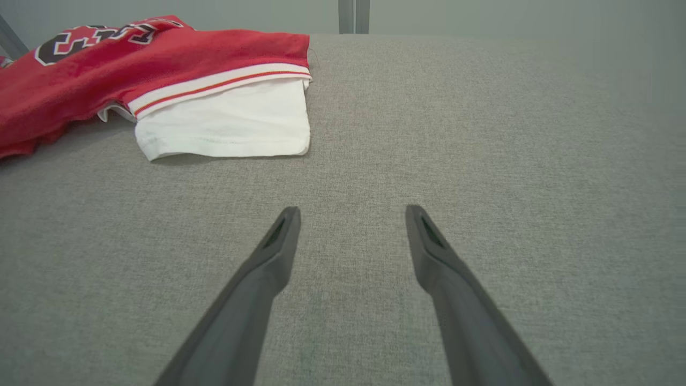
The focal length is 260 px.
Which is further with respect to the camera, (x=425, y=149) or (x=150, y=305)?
(x=425, y=149)

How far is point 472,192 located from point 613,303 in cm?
9.9

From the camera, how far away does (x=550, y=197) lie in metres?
0.18

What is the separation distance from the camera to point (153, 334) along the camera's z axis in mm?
146

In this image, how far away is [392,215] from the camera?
17.6cm

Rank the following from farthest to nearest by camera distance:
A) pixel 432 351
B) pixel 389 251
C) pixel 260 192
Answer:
pixel 260 192
pixel 389 251
pixel 432 351

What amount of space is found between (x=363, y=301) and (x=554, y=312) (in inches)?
4.19

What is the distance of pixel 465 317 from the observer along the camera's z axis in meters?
0.06

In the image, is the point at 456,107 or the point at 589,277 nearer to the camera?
the point at 589,277

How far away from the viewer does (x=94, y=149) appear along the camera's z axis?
0.22m

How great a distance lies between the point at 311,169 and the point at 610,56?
437 mm

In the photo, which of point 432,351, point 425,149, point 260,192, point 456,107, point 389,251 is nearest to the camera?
point 432,351

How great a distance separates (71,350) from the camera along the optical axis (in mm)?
144

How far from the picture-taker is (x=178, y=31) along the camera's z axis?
0.795ft

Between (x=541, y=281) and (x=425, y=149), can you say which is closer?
(x=541, y=281)

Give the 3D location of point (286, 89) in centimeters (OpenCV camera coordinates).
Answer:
(-5.2, -9.6, 24.7)

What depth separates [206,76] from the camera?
0.788 ft

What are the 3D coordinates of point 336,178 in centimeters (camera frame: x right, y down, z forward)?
(-0.5, -1.0, 19.4)

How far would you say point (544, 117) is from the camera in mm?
236

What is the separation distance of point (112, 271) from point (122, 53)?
0.624ft

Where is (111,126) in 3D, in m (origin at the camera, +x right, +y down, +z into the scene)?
(-0.216, -0.061, 0.241)

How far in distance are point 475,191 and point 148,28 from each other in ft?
1.03
